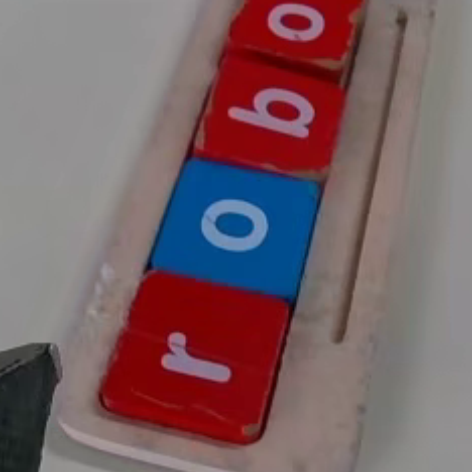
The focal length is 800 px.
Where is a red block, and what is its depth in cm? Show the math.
Pixel: (200, 345)
Endpoints: (120, 337), (274, 376)
Size in the image = sqrt((274 - 120)^2 + (376 - 337)^2) = 159 px
Actual size: about 3.1 cm
Distance = focal length * actual size / size in the image = 800 * 3.1 / 159 = 15.6 cm
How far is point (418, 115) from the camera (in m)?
0.199
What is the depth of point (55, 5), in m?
0.204
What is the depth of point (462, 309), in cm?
17.3
